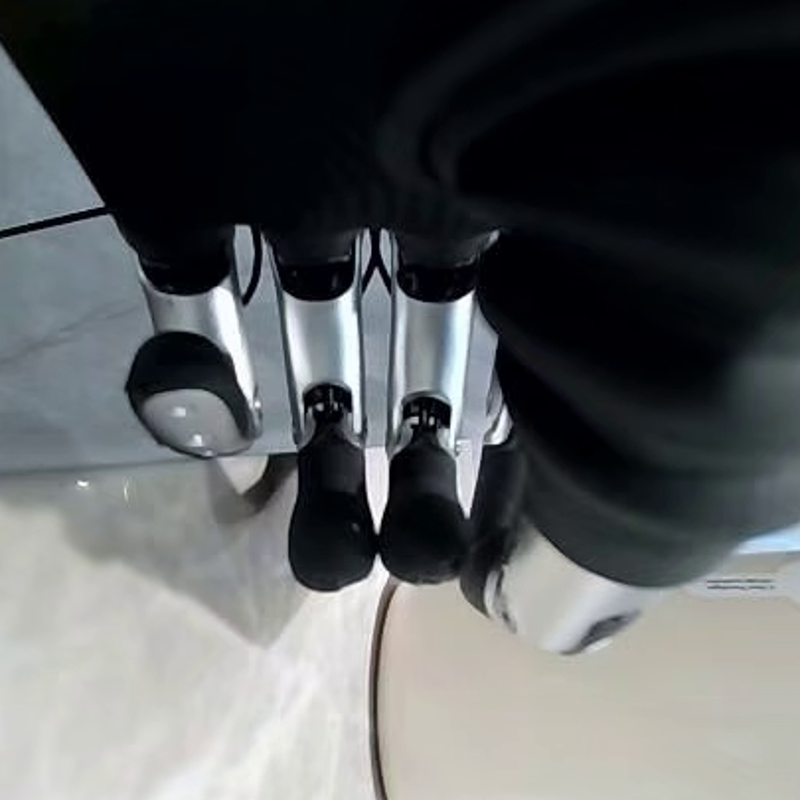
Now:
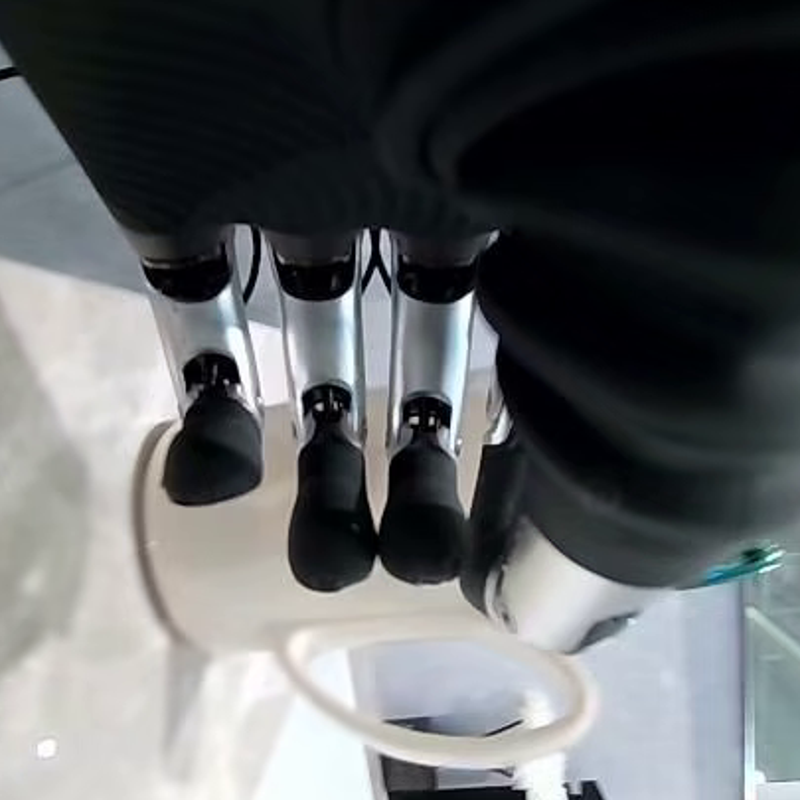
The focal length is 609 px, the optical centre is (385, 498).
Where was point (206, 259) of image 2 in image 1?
on the gripper
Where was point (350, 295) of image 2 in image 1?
on the gripper
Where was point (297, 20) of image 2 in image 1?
on the gripper
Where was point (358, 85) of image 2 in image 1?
on the gripper
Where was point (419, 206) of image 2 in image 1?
on the gripper
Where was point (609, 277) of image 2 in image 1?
on the gripper
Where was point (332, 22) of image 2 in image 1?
on the gripper
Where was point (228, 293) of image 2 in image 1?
on the gripper
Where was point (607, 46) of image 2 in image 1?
on the gripper
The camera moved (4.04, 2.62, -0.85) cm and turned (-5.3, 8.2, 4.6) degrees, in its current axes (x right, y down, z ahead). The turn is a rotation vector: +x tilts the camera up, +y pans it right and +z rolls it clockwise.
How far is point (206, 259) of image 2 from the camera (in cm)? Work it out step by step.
Match in image 1: it moves with the camera, so can't triangulate
Depth ≈ 11.1 cm
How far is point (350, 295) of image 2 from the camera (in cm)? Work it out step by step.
Match in image 1: it moves with the camera, so can't triangulate
Depth ≈ 13.2 cm
